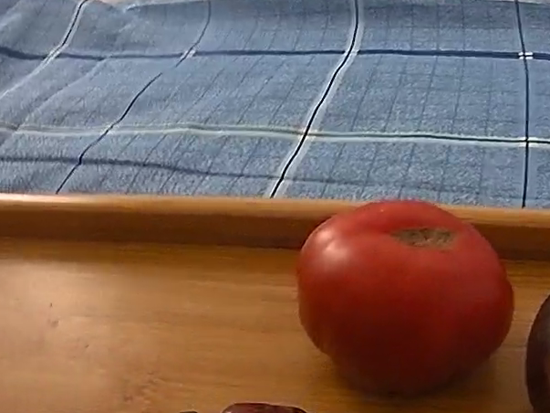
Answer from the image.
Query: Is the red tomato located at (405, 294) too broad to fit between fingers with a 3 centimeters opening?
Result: Yes
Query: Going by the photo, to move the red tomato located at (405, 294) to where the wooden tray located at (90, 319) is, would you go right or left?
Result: left
